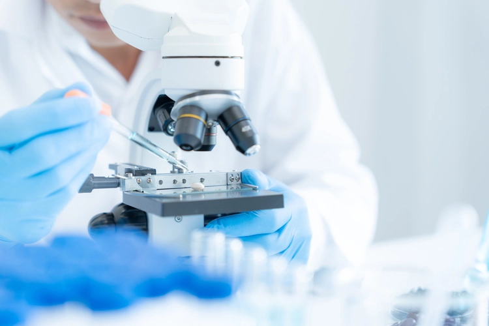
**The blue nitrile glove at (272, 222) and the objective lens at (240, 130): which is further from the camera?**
It's the blue nitrile glove.

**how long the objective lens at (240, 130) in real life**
3.8 centimetres end to end.

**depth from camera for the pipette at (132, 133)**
I'd estimate 59.9 centimetres.

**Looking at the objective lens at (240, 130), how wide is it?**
1.9 centimetres wide.

